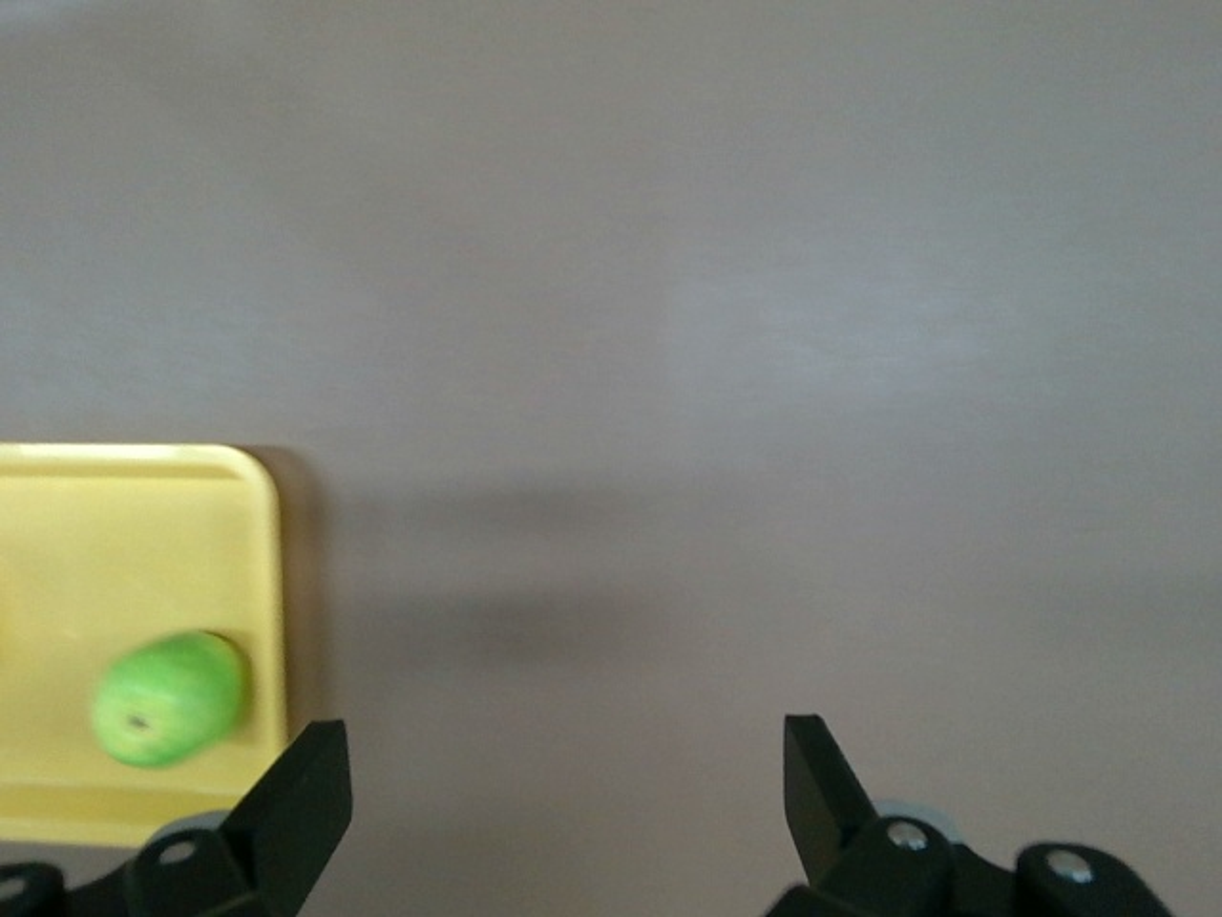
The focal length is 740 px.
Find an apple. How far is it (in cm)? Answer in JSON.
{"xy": [170, 698], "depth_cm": 42.4}
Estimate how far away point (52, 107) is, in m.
0.474
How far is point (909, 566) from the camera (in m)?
0.434
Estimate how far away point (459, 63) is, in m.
0.441
